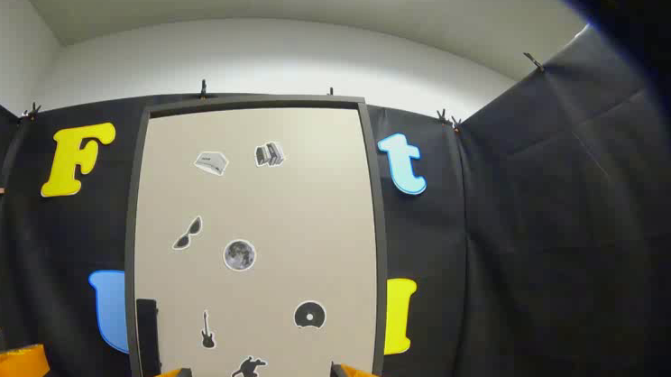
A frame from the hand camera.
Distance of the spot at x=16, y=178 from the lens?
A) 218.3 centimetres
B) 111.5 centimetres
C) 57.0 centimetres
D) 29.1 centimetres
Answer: C)
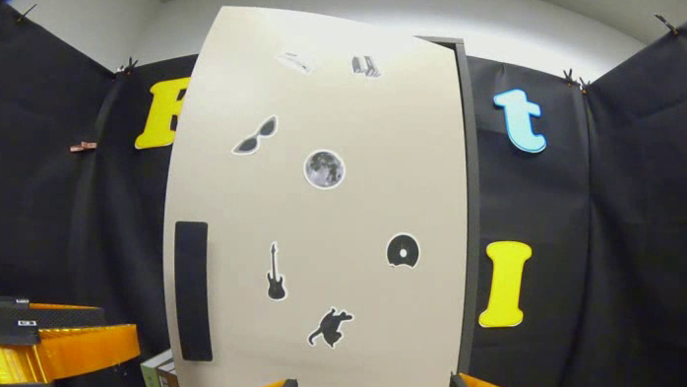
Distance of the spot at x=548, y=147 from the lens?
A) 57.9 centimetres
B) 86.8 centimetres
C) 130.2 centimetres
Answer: B)
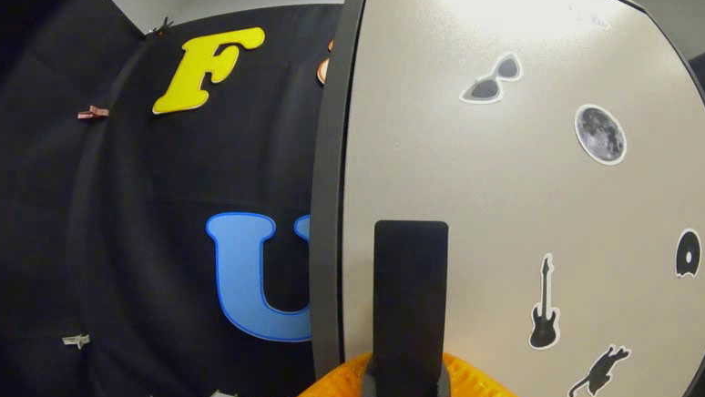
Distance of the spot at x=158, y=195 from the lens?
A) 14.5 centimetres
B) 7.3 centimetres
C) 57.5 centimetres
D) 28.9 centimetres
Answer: C)
